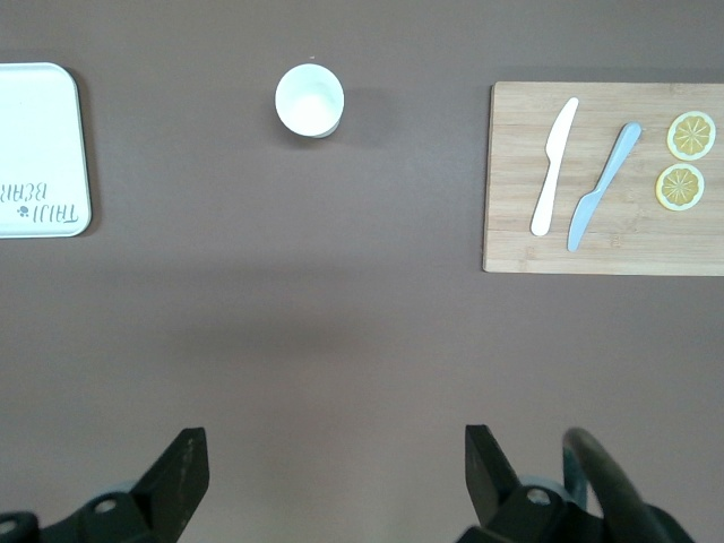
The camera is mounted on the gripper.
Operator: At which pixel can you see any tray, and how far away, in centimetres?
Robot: (40,147), 57.6cm
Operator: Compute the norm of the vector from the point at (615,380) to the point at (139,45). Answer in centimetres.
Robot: 77.6cm.
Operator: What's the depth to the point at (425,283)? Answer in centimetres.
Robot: 59.0cm.
